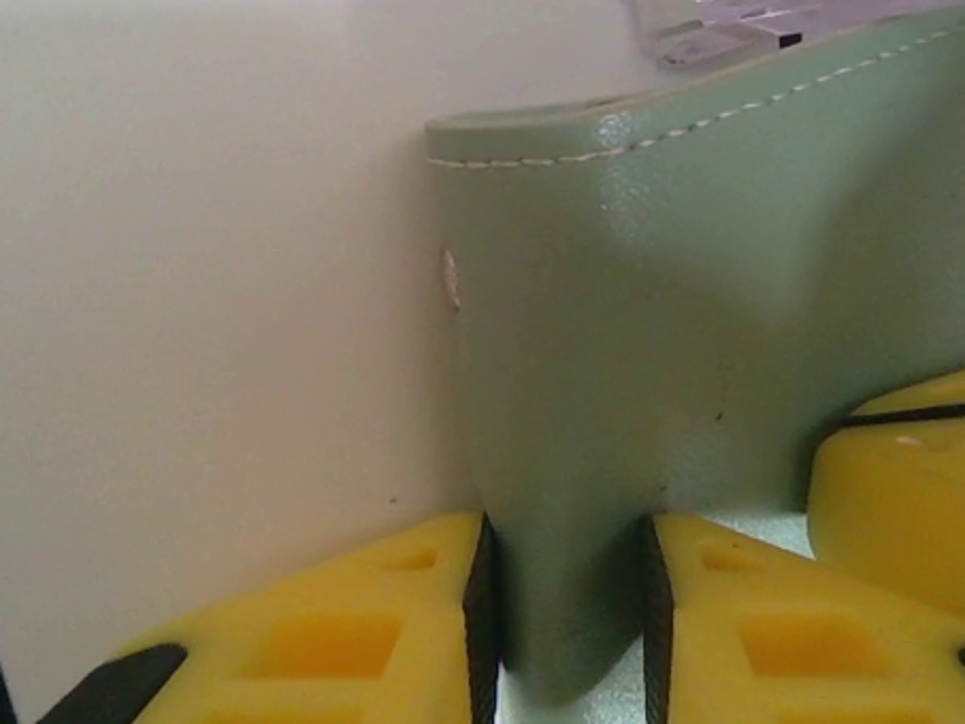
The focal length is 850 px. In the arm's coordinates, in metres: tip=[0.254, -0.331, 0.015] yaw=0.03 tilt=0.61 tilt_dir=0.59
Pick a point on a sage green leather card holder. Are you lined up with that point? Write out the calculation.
Sage green leather card holder: pixel (733, 350)
Where the gripper would land if it went straight down: (571, 554)
Offset right in the picture: about 0.013 m
Offset up in the picture: about 0.024 m
Picture right, in the arm's axes = (cos(yaw), sin(yaw)) = (cos(0.03), sin(0.03)) = (1.000, 0.030)
Picture up, in the arm's axes = (-sin(yaw), cos(yaw)) = (-0.030, 1.000)
Move = offset right * picture right + offset up * picture up = 0.013 * (1.000, 0.030) + 0.024 * (-0.030, 1.000) = (0.012, 0.024) m
Goal = tip + move = (0.254, -0.331) + (0.012, 0.024) = (0.266, -0.307) m
Distance to move = sqrt(0.012^2 + 0.024^2) = 0.027 m
Lined up (within 0.02 m)? 0.027 >= 0.02, so no
